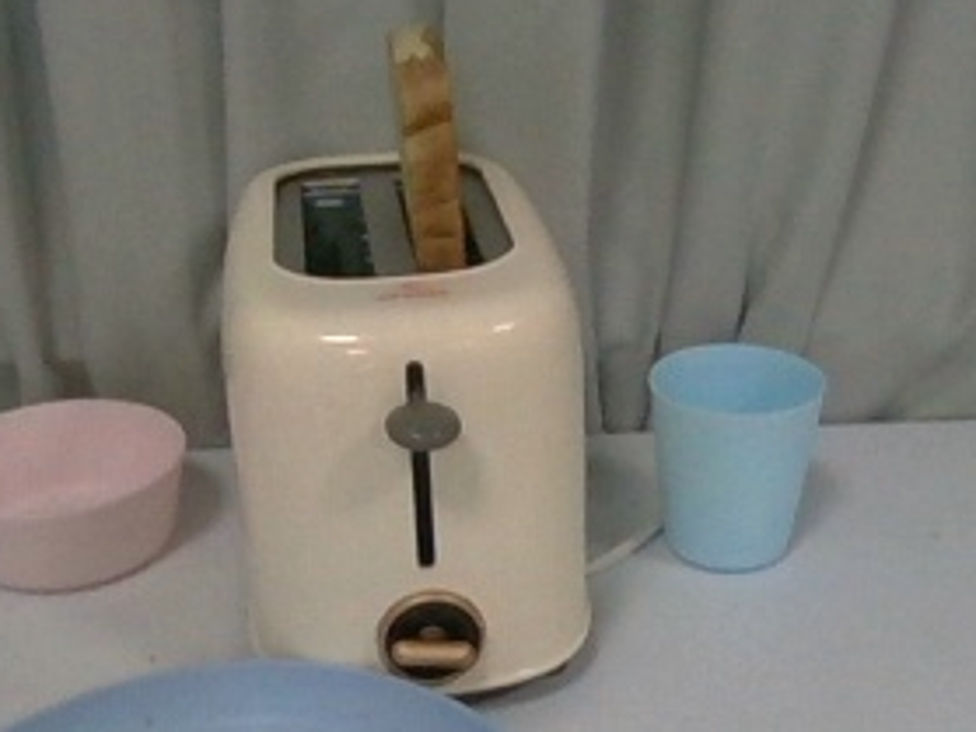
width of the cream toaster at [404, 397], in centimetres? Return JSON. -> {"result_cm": 12.6}
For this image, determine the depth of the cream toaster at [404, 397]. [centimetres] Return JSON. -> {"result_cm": 47.2}
